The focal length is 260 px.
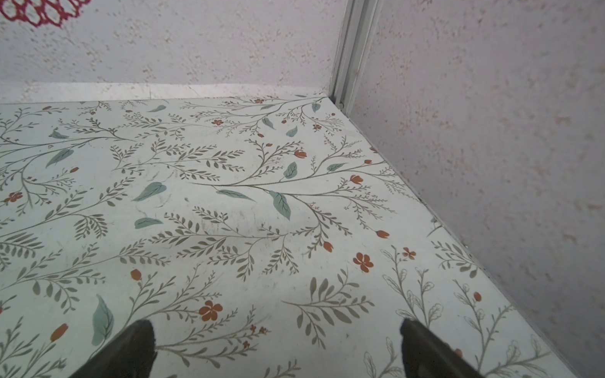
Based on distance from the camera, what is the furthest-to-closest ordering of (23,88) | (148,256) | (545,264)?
(23,88)
(545,264)
(148,256)

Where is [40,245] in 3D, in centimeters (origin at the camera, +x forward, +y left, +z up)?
(18.5, 20.8, -4.2)

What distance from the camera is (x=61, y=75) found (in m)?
0.356

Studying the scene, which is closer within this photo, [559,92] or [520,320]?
[520,320]

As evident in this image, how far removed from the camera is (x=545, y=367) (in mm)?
191

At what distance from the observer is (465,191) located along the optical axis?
1.049 ft

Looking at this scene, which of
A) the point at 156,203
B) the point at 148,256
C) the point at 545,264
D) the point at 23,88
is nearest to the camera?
the point at 148,256

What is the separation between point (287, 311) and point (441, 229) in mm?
176

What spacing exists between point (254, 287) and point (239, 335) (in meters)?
0.034

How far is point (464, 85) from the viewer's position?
30.9cm

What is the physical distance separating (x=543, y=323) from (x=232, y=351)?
0.287 meters

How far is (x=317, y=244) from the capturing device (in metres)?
0.232

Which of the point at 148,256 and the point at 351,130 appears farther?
the point at 351,130

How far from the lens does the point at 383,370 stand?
0.170m

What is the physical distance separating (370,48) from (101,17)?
0.410m

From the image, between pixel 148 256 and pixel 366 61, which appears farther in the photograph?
pixel 366 61

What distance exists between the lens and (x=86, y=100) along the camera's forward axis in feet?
1.193

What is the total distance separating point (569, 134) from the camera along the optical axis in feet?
0.767

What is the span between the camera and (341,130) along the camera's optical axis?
0.385m

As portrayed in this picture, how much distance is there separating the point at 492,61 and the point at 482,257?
0.195 meters

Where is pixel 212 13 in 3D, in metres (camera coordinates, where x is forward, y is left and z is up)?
(0.379, 0.138, 0.250)

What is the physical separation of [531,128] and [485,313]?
16.3 cm

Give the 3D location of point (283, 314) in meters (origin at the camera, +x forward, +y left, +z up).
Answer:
(0.183, 0.014, -0.084)
